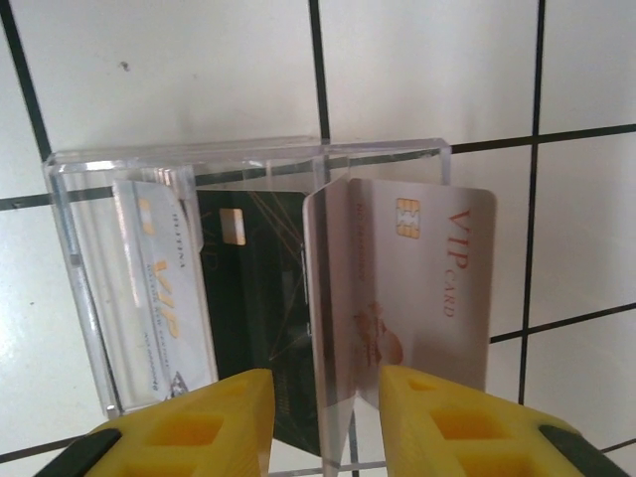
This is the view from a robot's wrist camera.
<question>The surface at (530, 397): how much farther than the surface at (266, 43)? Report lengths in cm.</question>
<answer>About 7.7 cm further away.</answer>
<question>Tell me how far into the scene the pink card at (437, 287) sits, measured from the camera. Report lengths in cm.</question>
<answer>I'd estimate 10.8 cm.</answer>
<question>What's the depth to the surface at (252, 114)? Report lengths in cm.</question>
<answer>About 14.8 cm.</answer>
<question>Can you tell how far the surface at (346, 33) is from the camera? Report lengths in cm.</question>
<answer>Roughly 14.9 cm.</answer>
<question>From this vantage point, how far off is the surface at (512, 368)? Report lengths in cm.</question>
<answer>Maybe 21.2 cm.</answer>
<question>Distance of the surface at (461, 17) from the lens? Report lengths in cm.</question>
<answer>The depth is 15.8 cm.</answer>
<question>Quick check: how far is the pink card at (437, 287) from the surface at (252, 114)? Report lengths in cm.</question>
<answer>Approximately 9.2 cm.</answer>
